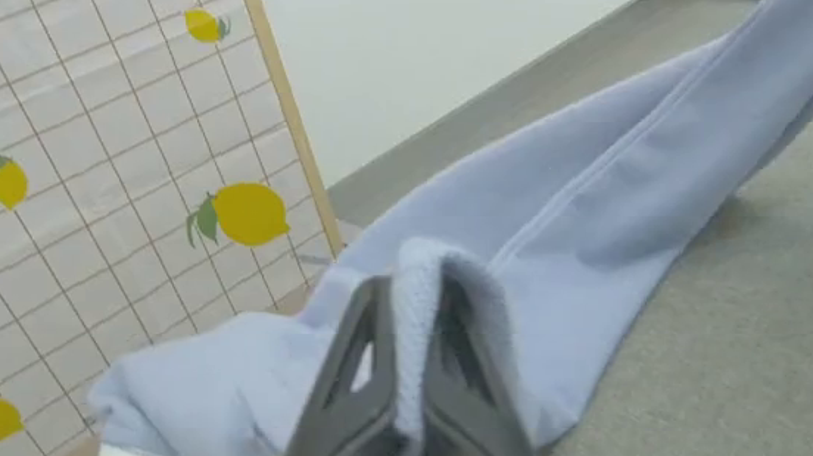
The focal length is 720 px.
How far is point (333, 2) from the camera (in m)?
1.006
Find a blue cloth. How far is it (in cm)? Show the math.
Pixel: (558, 218)
Opposite edges: (478, 152), (609, 356)
Size in pixels = √((609 - 478)² + (356 - 152)²) = 242 px
Actual size ≈ 10.7 cm
Distance from the camera = focal length · actual size / size in pixels = 720 · 10.7 / 242 = 31.8 cm
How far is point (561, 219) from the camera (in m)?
0.297
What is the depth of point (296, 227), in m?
0.852
